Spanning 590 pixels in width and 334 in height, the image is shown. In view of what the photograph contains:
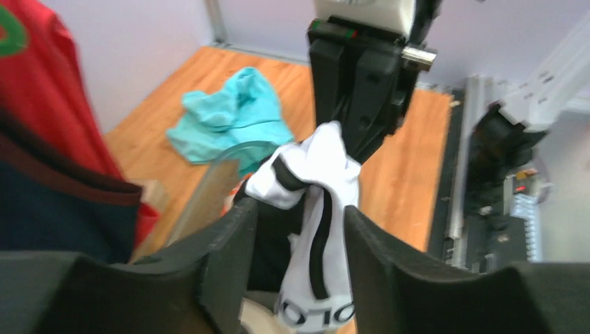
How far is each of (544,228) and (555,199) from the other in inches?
2.83

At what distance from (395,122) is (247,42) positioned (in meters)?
0.835

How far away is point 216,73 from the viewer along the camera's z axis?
798mm

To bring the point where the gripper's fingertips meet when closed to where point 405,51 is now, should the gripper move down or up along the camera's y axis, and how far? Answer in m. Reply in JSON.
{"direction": "up", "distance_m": 0.087}

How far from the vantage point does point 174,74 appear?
0.806 metres

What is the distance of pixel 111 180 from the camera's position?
0.352 metres

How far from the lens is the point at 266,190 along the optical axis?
0.547 ft

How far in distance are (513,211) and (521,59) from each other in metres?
0.396

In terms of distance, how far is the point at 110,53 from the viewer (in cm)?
63.9

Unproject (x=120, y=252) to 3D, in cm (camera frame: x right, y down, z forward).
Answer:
(-23.3, 10.7, 38.6)

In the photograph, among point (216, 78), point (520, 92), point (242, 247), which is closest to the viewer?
point (242, 247)

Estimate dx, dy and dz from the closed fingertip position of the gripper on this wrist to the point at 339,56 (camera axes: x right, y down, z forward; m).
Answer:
(0.024, -0.085, 0.027)

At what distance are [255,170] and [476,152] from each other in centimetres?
40.3

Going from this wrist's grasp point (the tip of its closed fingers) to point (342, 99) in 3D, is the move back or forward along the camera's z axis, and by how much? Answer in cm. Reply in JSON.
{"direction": "forward", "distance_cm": 4.9}

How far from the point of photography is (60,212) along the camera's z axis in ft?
1.039

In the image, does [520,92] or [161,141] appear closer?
[520,92]

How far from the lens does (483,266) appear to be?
456 mm

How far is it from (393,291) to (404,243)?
2.9 cm

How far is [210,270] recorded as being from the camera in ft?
0.246

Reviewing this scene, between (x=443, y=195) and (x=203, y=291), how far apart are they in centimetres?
55.2

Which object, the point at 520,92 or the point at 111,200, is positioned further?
the point at 520,92

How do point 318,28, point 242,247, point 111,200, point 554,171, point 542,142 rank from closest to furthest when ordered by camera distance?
1. point 242,247
2. point 318,28
3. point 111,200
4. point 554,171
5. point 542,142

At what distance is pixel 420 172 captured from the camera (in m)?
0.572

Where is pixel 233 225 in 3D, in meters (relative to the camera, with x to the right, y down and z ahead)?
(-0.023, 0.019, 0.105)

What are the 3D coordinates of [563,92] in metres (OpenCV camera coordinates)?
(0.348, -0.103, 0.392)

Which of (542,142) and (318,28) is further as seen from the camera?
(542,142)

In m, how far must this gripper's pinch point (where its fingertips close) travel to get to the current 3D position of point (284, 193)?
0.018
